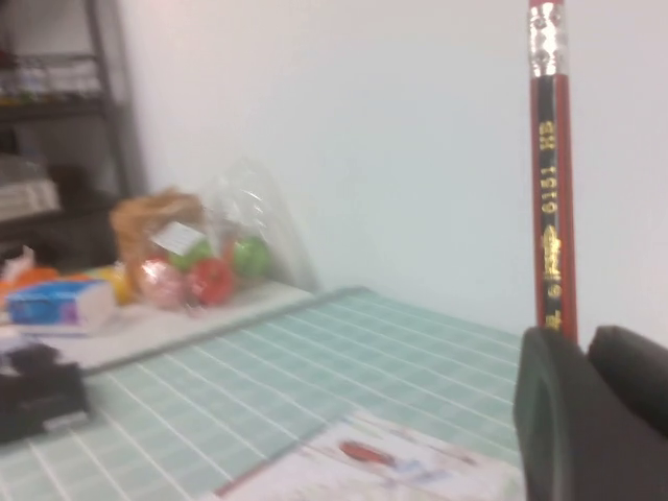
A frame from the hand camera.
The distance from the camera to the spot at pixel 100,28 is 154.7 cm.
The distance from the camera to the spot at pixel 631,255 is 63.7 cm.
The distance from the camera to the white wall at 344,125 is 93.3 cm.
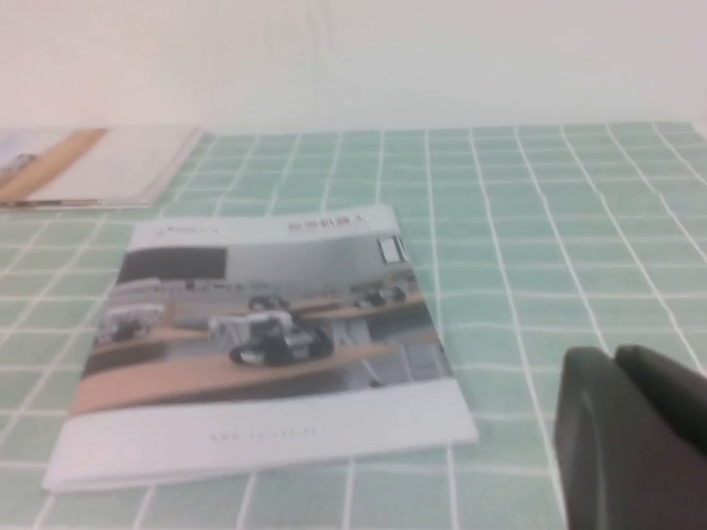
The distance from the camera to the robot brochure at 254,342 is 41.3 cm.
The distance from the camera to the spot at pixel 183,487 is 32.3 cm.
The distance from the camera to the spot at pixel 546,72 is 69.8 cm.
